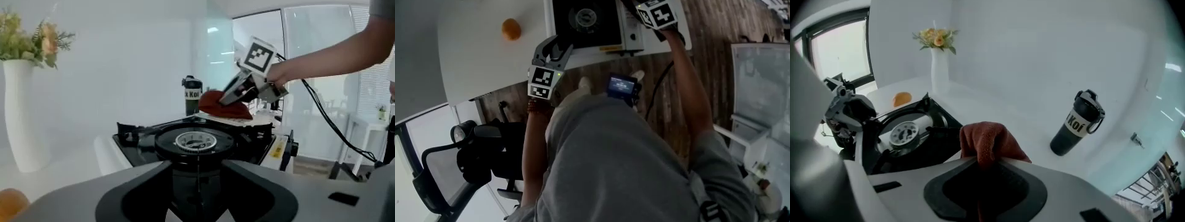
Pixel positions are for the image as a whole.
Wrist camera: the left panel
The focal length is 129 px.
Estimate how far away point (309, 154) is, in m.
1.514
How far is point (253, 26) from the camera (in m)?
2.167
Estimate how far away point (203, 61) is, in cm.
167.8
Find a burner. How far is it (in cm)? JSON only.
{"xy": [196, 141], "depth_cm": 21.9}
